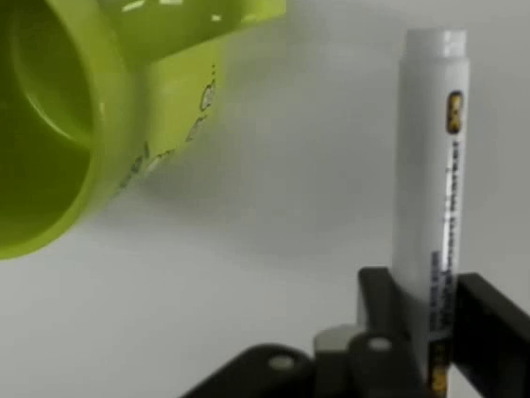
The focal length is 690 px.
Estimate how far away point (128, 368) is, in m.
0.31
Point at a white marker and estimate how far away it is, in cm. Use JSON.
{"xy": [434, 77], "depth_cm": 14.5}
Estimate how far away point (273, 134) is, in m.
0.26
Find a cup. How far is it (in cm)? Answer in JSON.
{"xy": [5, 43], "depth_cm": 24.5}
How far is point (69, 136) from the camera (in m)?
0.26
